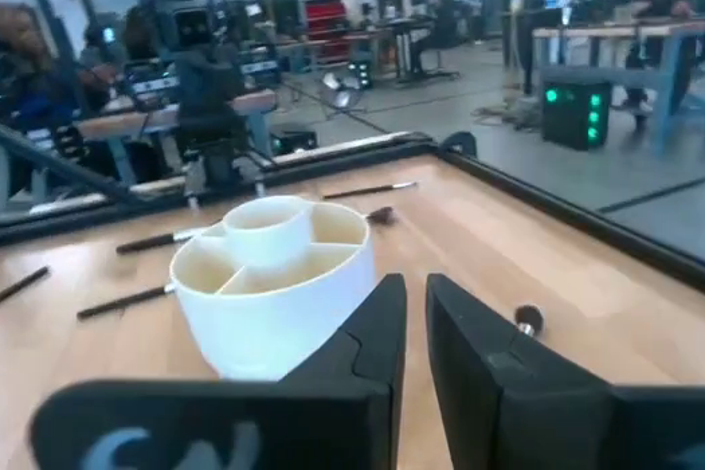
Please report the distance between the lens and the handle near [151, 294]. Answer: Roughly 41 centimeters from the viewpoint.
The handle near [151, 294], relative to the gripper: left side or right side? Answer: For the handle near [151, 294], it's left.
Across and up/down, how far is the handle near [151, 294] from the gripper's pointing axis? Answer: It's 22 centimeters left and 15 centimeters down.
